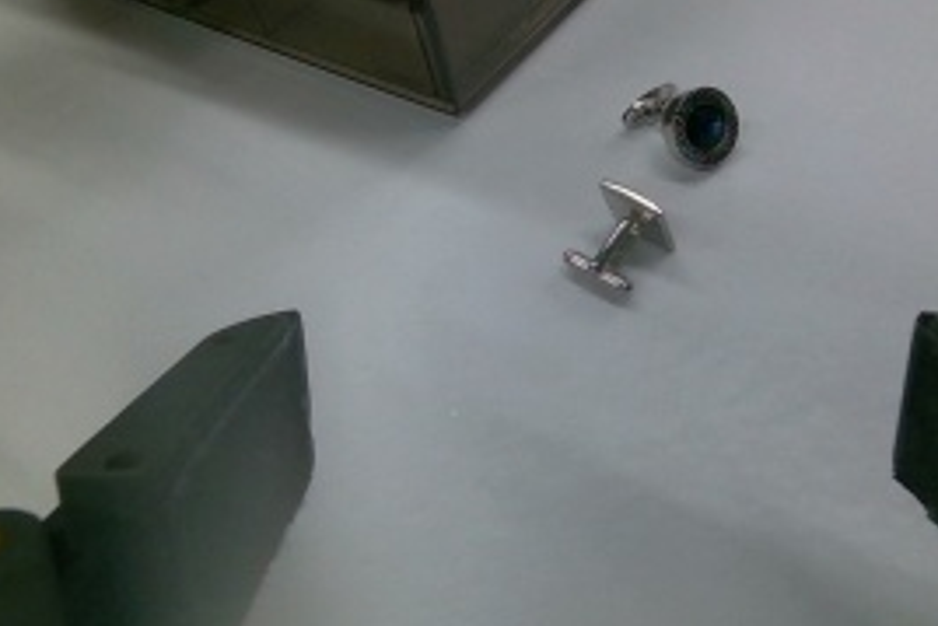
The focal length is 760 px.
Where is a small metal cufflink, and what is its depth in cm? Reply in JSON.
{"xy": [698, 120], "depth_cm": 17.3}
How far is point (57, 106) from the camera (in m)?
0.24
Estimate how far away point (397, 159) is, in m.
0.20
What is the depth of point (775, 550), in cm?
12.6
